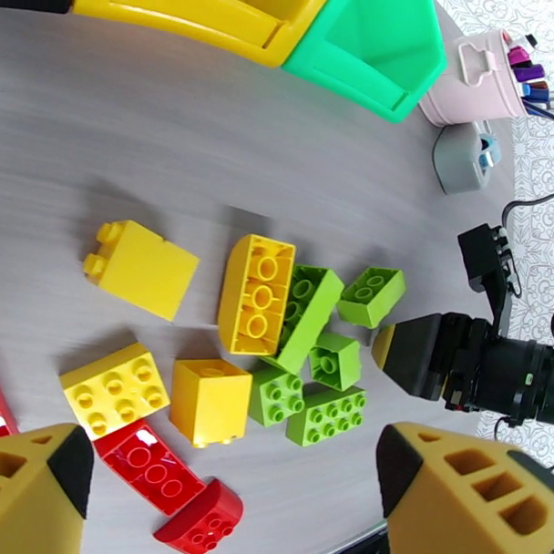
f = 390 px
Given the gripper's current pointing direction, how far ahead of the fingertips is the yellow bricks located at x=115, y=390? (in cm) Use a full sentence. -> The gripper's remaining advance to be level with the yellow bricks located at x=115, y=390 is 6.9 centimetres.
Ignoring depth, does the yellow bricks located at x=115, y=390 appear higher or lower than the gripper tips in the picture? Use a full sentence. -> The yellow bricks located at x=115, y=390 is higher in the picture.
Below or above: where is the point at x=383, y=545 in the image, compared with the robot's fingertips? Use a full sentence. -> The point at x=383, y=545 appears below the robot's fingertips in the image.
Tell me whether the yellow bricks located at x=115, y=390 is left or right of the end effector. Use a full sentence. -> The lateral correction needed for the yellow bricks located at x=115, y=390 is to the left.
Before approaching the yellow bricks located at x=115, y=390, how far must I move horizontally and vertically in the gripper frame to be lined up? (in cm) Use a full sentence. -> To center the yellow bricks located at x=115, y=390 on the tool axis, the gripper moves 5.3 centimetres left and 4.6 centimetres down.
